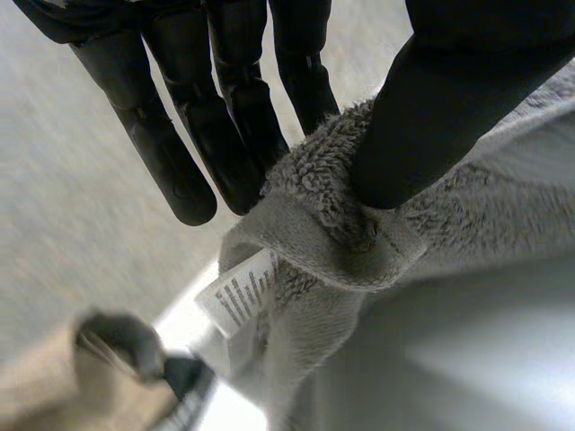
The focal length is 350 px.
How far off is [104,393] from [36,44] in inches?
21.90

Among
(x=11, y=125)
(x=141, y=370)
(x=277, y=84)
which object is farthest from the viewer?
(x=277, y=84)

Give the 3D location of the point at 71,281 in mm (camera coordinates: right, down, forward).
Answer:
(-366, 106, 591)

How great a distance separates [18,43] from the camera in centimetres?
55.5

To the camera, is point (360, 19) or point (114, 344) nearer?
point (114, 344)

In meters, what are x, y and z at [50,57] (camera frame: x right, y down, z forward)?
(-0.391, -0.265, 0.574)

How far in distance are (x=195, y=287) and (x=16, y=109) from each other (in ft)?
1.345

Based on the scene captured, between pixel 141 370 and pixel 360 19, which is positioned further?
pixel 360 19

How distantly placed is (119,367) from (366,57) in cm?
82.5

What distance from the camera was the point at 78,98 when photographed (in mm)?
593

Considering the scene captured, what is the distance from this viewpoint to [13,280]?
1.822 feet

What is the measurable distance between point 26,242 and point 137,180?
19.8 centimetres

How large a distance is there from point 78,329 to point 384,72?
2.792 feet

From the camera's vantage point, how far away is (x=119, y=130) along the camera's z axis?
62.1 centimetres

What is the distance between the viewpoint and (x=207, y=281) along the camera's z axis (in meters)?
0.629

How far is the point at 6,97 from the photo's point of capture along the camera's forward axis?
1.803 feet

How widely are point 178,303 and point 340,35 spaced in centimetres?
69.6

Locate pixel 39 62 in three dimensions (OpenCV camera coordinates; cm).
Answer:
(-40.4, -25.4, 56.8)

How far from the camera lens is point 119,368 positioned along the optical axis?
1.183 ft

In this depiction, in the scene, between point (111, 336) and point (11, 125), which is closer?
point (111, 336)

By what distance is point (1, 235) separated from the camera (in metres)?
0.548

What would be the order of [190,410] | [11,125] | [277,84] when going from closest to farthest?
[190,410]
[11,125]
[277,84]

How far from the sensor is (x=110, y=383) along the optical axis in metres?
0.347
